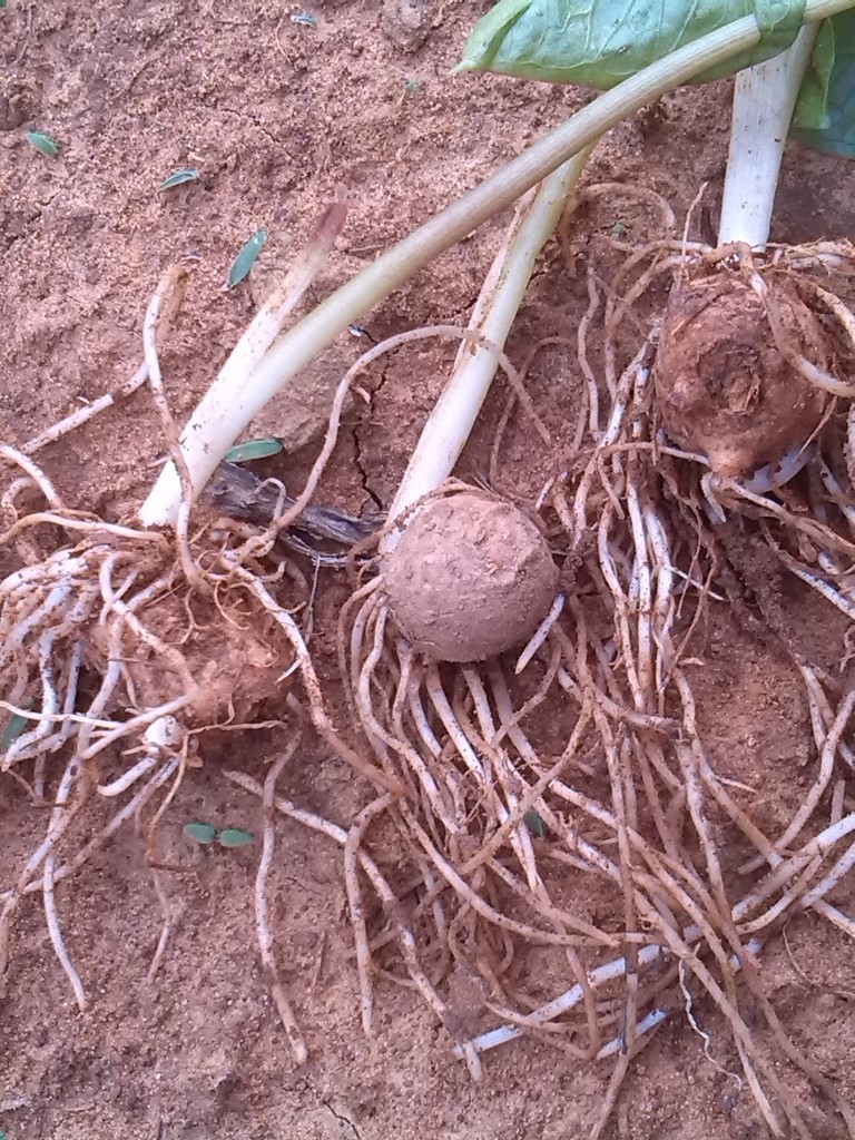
The estimated distance from the pale green stem near (493, 328) to the green seedling sprout near (218, 836) is 143mm.
The maximum extent of the green seedling sprout near (218, 836) is roughly 17mm.
The estimated width of the round tuber near (738, 374) is 43mm.
